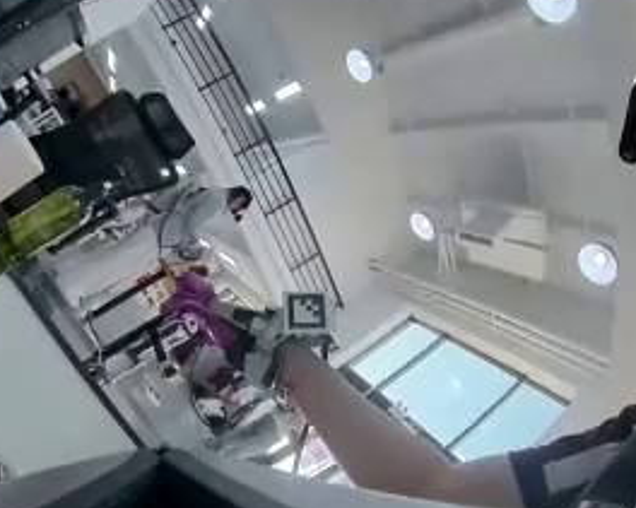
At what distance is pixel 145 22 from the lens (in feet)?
14.637

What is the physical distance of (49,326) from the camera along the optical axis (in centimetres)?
38.7

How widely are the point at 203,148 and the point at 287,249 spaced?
219.8 centimetres

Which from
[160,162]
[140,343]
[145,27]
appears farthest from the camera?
[145,27]

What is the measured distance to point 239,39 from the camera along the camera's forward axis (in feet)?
17.554

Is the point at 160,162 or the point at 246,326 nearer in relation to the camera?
the point at 246,326

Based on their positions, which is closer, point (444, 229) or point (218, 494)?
point (218, 494)

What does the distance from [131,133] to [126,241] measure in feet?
3.243

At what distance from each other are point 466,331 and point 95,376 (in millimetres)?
5648

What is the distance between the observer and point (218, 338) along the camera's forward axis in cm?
54.9

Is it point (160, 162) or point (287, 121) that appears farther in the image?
point (287, 121)

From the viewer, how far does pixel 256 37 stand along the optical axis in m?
5.417

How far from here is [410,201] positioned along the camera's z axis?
676.0 cm

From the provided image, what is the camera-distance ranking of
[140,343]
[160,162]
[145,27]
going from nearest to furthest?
[140,343] → [160,162] → [145,27]

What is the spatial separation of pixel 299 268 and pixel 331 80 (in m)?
3.111

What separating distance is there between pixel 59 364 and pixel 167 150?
1.380m

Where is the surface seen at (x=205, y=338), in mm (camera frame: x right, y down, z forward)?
(-171, 136, 555)

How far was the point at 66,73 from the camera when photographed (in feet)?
12.545

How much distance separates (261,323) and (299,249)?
5875 mm

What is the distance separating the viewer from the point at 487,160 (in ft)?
18.363

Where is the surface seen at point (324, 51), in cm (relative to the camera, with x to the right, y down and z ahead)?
(27.0, -314.4, 560.7)

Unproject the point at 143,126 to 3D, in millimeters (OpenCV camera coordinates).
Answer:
(-754, -608, 1489)

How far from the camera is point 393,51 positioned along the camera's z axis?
18.523 feet
